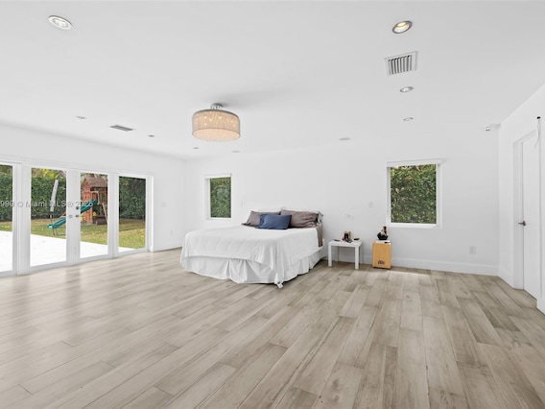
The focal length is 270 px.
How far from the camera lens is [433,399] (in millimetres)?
1544

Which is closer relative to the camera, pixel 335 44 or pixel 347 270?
pixel 335 44

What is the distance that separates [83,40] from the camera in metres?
2.06

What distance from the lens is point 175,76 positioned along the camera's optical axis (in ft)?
8.60

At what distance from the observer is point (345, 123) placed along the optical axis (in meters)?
4.08

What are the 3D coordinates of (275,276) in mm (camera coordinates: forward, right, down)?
(3718, 53, 1000)

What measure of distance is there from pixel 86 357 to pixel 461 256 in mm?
5162

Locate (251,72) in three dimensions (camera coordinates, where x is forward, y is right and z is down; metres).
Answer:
(2.54, -0.19, -1.26)

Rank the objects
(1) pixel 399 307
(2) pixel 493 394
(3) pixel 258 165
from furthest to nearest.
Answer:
(3) pixel 258 165
(1) pixel 399 307
(2) pixel 493 394

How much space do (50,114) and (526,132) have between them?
617cm

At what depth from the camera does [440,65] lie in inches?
93.3

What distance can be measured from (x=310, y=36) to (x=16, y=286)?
16.0ft

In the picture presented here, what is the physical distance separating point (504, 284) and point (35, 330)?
5568 mm

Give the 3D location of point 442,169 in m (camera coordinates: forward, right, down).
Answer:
(4.59, 2.99, -0.61)

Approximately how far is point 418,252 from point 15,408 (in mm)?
5169

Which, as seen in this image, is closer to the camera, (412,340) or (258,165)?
(412,340)

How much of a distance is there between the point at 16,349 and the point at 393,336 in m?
3.08

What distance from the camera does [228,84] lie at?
109 inches

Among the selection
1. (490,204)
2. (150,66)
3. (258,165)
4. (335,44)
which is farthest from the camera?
(258,165)

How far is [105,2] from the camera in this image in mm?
1666

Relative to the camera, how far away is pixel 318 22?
1827mm

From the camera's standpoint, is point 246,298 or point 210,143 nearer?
point 246,298

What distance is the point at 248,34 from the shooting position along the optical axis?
77.3 inches
